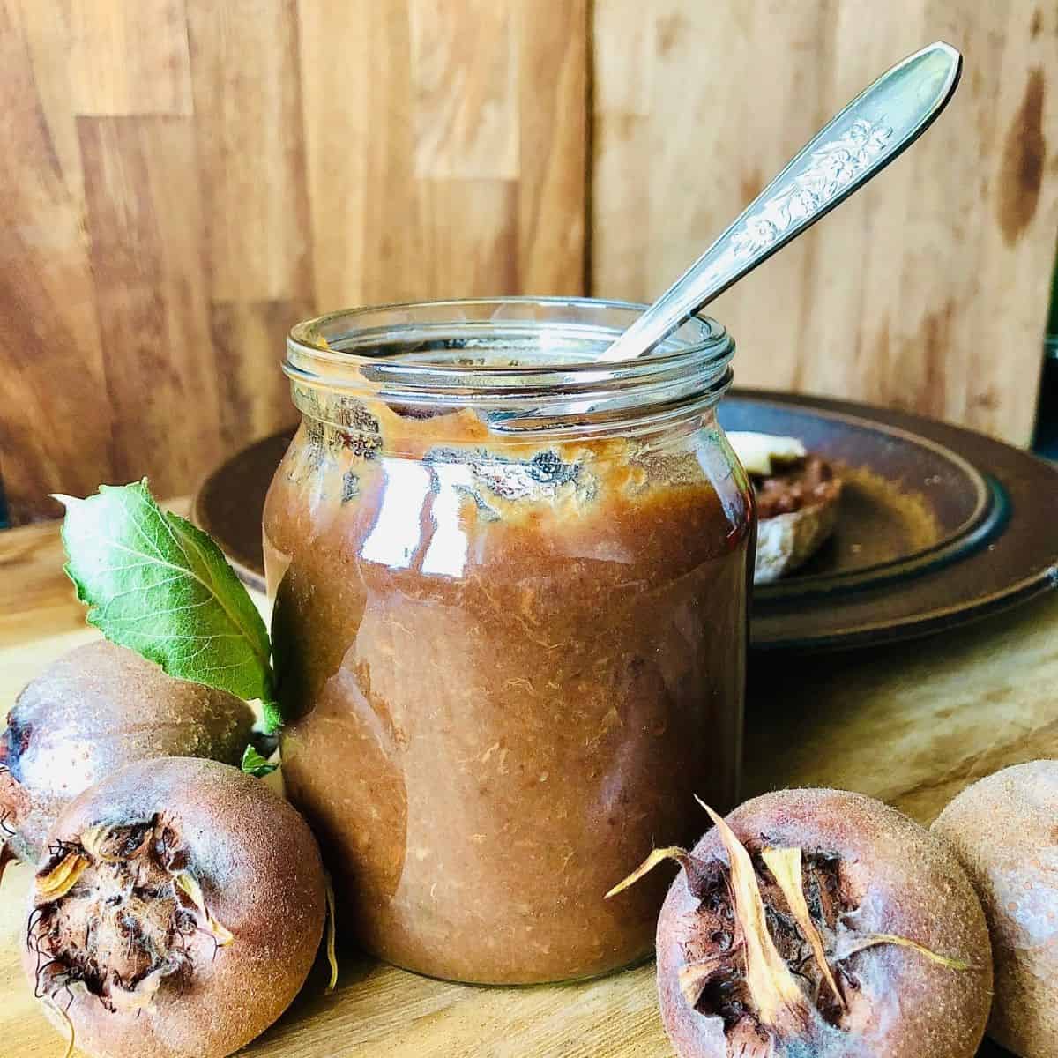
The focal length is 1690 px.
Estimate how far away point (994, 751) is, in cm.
34.0
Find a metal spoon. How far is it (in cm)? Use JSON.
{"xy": [806, 186], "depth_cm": 28.0}
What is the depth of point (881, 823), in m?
0.250
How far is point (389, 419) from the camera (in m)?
0.261
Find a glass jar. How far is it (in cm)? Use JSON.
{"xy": [508, 626], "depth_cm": 25.7}
